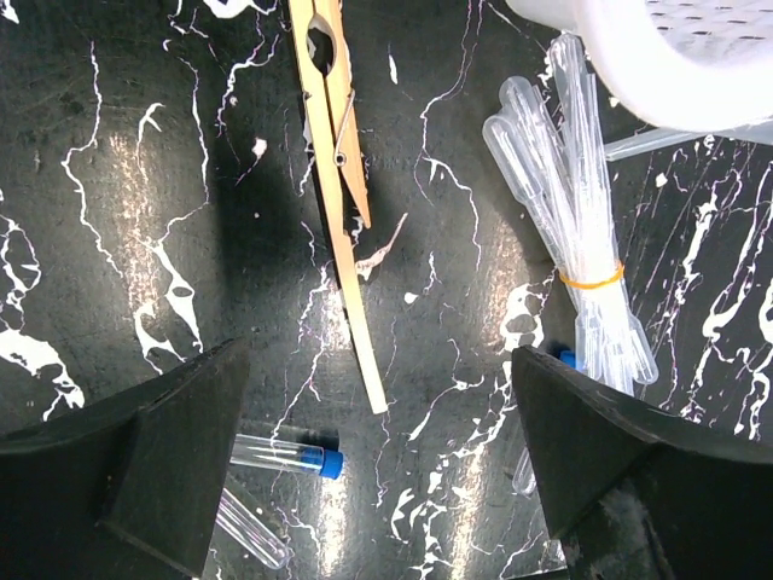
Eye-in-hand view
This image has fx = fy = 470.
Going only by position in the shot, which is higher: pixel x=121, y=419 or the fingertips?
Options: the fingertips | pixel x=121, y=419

the fingertips

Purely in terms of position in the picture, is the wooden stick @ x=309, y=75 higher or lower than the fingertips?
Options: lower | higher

higher

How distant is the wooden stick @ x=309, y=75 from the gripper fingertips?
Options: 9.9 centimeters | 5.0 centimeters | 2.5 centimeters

9.9 centimeters

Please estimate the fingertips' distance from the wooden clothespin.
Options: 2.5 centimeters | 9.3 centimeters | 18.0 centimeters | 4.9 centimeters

9.3 centimeters

